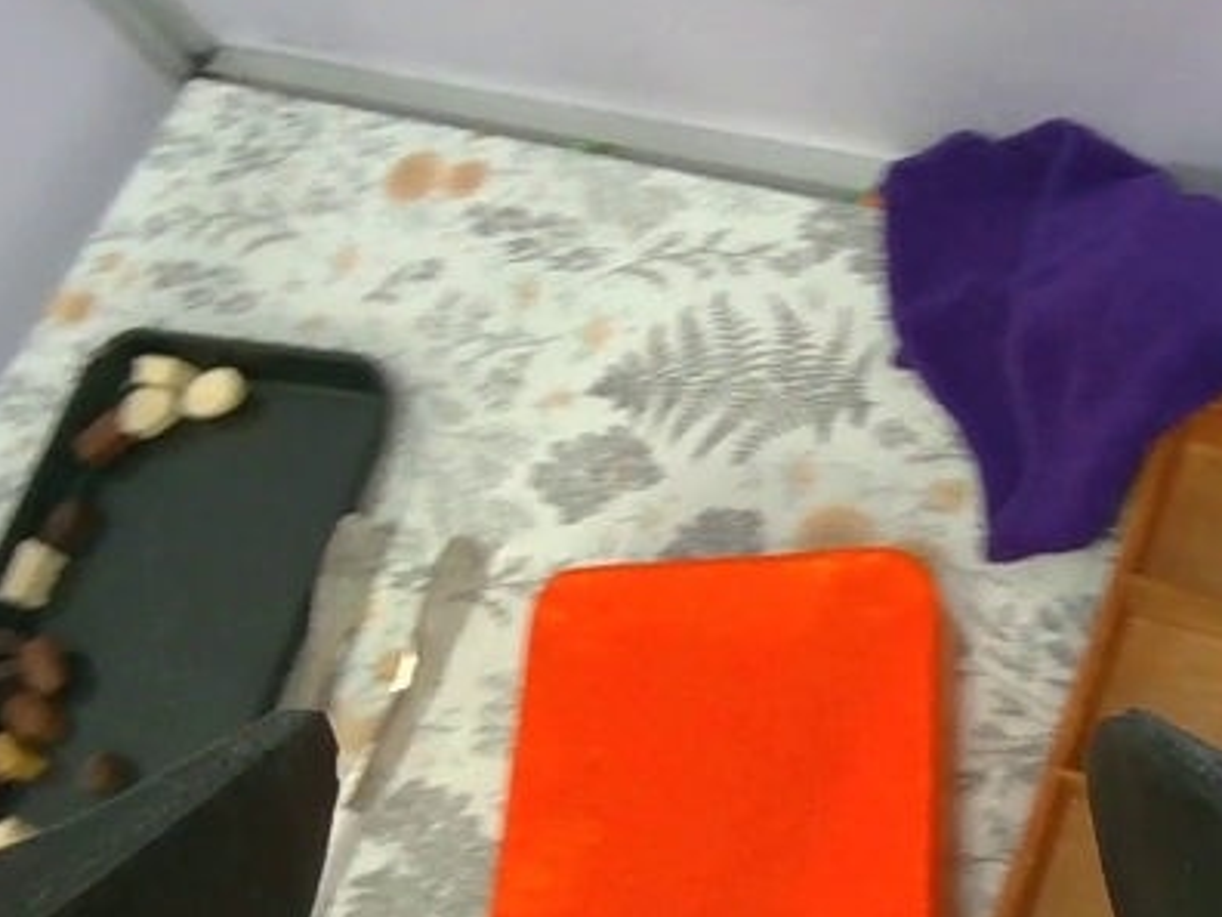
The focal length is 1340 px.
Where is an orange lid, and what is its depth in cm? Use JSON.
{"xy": [720, 844], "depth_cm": 53.4}
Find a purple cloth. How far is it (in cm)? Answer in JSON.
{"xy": [1093, 291], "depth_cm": 57.2}
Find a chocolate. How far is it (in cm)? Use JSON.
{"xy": [29, 714], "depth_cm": 74.5}
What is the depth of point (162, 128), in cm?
93.4
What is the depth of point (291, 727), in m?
0.136
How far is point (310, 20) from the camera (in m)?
0.863
